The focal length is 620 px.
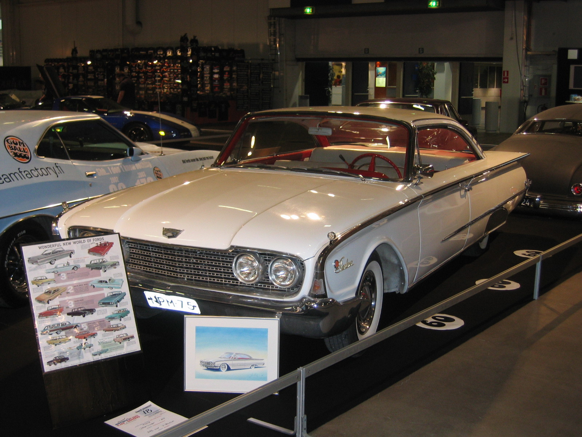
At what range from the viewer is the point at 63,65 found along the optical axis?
2514cm

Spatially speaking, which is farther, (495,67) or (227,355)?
(495,67)

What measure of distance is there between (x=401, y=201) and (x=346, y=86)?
74.3 feet

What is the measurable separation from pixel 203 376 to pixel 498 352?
6.34ft

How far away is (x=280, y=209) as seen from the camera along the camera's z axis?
3682 mm

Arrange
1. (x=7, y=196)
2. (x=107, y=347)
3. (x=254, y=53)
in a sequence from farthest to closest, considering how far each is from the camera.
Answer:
(x=254, y=53), (x=7, y=196), (x=107, y=347)

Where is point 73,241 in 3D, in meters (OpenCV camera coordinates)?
(-1.11, 0.12, 3.15)

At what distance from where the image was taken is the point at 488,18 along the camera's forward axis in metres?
18.2

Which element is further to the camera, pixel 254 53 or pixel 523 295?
pixel 254 53

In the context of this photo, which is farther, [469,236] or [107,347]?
[469,236]

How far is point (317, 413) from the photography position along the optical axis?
3.26m

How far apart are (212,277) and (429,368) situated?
4.72 ft

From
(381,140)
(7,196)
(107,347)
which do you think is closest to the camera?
(107,347)

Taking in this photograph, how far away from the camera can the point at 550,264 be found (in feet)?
19.6

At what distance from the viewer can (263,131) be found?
5.29 metres

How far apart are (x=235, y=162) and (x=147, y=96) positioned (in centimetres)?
1852

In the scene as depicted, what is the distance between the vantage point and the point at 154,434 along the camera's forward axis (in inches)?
119

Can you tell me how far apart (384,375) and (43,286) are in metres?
1.98

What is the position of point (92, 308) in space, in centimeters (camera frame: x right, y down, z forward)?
(-103, 47, 318)

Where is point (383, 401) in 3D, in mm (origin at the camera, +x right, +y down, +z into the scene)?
(504, 993, 3354)

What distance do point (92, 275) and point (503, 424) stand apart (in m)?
2.24

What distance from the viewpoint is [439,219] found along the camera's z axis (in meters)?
4.58

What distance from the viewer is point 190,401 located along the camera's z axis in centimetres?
340
